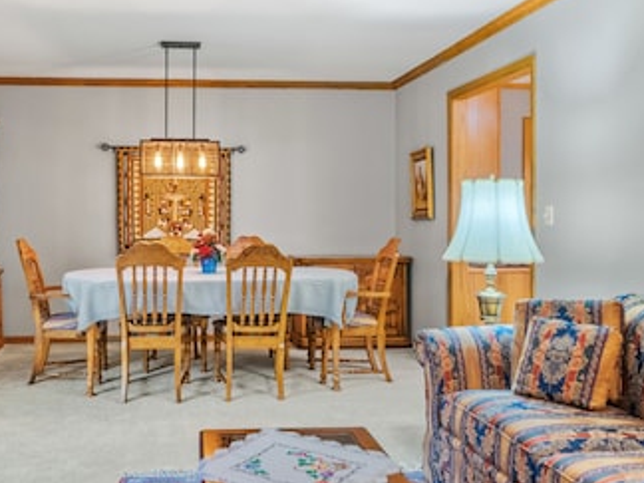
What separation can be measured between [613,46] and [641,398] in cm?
178

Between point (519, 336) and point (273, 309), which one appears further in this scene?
point (273, 309)

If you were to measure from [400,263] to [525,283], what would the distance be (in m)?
1.17

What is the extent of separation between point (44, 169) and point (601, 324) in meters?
4.99

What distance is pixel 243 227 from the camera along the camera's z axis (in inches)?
254

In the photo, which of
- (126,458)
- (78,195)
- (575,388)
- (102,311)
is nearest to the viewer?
(575,388)

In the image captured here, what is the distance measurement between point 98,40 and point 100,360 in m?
2.45

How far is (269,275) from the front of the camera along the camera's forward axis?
4670 mm

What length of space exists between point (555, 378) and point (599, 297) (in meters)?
1.16

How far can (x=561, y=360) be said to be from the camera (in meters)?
2.70

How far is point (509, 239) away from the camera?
11.3 ft

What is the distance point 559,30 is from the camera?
3.93 metres

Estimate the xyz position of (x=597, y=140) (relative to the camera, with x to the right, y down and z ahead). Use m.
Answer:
(1.40, -0.53, 3.65)

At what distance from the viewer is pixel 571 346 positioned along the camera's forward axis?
271 cm

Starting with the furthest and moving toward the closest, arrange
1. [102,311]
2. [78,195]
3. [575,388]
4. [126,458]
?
[78,195], [102,311], [126,458], [575,388]

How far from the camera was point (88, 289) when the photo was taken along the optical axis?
4.21 metres

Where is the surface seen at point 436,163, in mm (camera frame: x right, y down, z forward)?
(940, -670, 5786)

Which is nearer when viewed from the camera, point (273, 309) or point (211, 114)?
point (273, 309)

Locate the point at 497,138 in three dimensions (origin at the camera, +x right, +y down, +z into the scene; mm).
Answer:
(1400, -856, 5625)

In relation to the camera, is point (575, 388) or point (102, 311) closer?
point (575, 388)

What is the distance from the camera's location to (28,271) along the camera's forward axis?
451cm

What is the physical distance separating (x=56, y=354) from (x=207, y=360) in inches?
55.5

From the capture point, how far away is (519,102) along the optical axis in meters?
6.09
